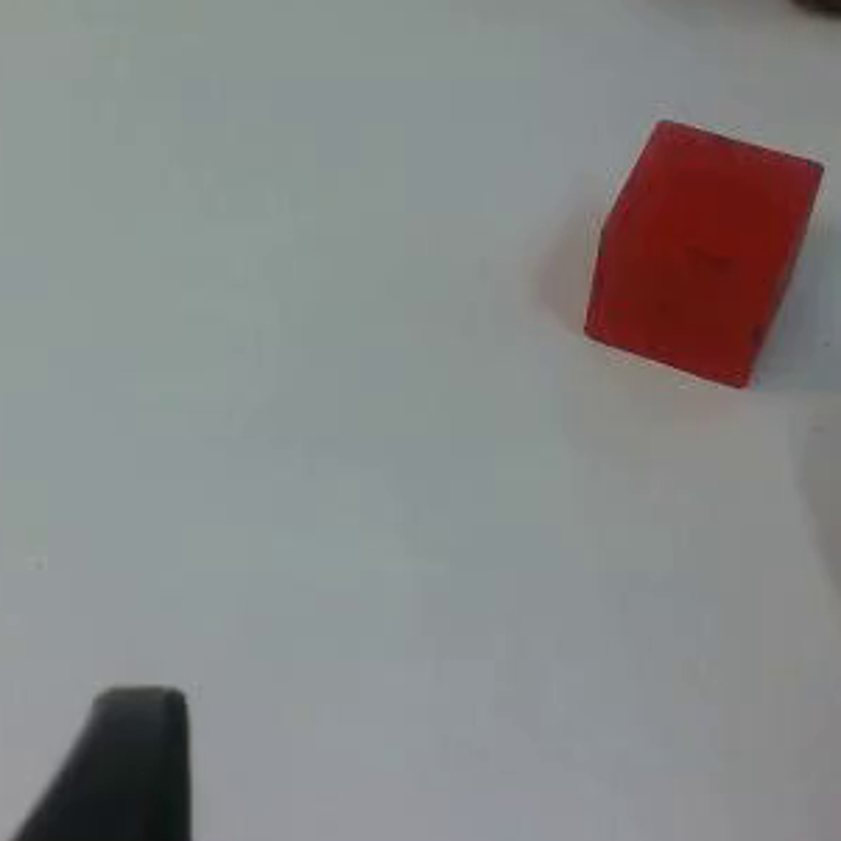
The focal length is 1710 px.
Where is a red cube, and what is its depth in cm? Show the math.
Pixel: (699, 250)
Edge pixels: (660, 361), (733, 141)
Size in the image = sqrt((733 - 660)**2 + (361 - 141)**2) = 232 px
True size ~ 6.6 cm
Depth = focal length * true size / size in the image = 1710 * 6.6 / 232 = 48.6 cm
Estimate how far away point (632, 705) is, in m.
0.43
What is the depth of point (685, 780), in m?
0.42
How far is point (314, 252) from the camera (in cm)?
54.0
